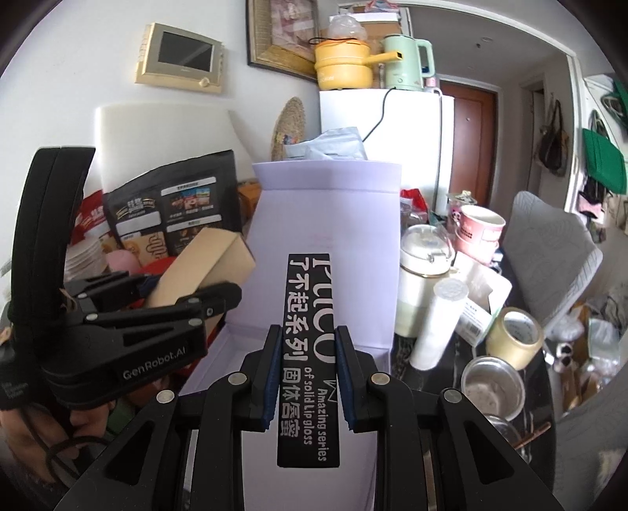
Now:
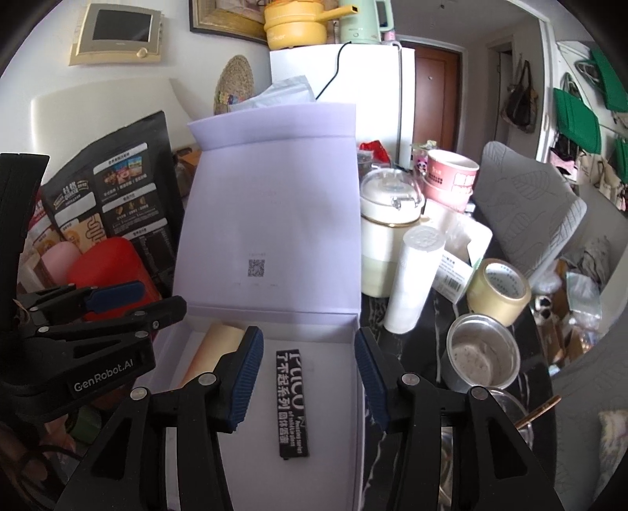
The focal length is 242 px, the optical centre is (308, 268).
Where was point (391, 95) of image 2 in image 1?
[431, 143]
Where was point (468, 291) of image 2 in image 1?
[486, 337]
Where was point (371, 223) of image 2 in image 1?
[407, 272]
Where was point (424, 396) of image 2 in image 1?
on the gripper
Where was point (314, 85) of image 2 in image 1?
[361, 130]
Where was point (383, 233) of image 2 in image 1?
[417, 282]
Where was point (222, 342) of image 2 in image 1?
hidden
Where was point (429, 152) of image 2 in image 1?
[462, 207]
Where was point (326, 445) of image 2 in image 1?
[348, 458]
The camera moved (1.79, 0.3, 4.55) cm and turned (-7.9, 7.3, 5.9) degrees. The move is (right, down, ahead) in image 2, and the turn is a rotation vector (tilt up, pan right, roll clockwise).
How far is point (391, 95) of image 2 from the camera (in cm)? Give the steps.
Same point in image 1: (431, 143)
Lens distortion: too large to triangulate
Estimated depth ≈ 62.4 cm
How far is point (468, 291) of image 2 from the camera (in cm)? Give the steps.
Same point in image 1: (486, 337)
Lens distortion: too large to triangulate
Estimated depth ≈ 30.8 cm
